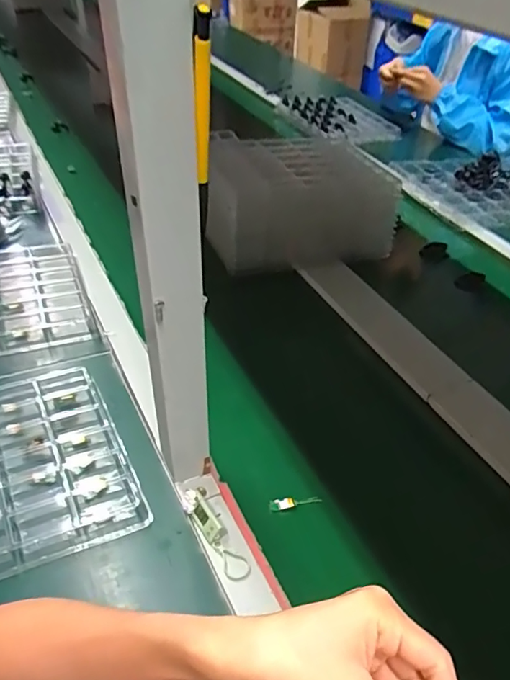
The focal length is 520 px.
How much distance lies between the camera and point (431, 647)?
0.223 m

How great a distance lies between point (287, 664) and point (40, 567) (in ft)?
1.036

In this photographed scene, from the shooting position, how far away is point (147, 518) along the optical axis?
19.26 inches

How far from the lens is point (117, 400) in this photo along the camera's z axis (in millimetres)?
656

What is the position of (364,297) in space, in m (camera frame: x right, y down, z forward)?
(0.168, -0.055, 0.827)

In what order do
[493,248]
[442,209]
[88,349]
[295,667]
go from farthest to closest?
[442,209], [493,248], [88,349], [295,667]

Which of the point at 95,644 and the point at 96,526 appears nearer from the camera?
the point at 95,644

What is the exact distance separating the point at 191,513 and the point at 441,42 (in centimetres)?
153.6

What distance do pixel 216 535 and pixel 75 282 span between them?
0.478 meters

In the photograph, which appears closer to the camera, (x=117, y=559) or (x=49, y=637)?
(x=49, y=637)

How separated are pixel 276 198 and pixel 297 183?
0.121ft

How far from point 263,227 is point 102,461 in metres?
0.480

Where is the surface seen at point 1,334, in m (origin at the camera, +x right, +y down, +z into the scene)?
(-0.325, 0.003, 0.708)

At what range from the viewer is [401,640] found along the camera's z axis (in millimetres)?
225

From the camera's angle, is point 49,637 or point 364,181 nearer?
point 49,637

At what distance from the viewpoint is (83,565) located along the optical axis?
44.8cm

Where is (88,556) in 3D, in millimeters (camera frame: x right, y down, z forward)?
(-153, 200, 455)

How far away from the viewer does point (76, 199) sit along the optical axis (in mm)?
1187

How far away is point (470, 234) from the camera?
41.23 inches

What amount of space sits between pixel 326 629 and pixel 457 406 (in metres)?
0.478

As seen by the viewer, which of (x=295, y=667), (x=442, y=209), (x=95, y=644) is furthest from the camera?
(x=442, y=209)

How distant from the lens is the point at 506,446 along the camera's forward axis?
609 millimetres

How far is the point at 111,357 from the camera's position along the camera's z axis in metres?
0.701
